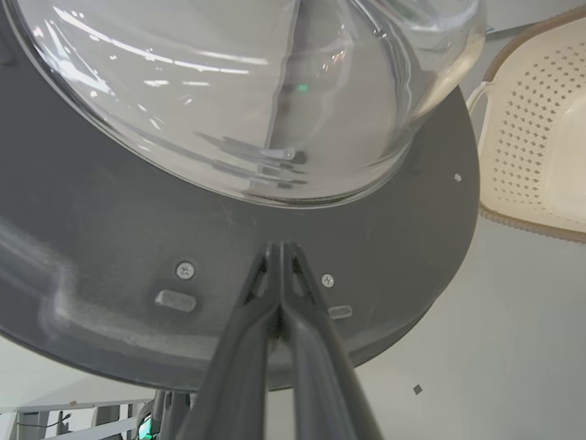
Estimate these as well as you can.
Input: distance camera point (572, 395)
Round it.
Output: 0.40 m
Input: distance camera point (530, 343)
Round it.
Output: 0.45 m
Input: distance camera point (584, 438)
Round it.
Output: 0.38 m
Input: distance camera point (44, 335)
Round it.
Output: 0.10 m
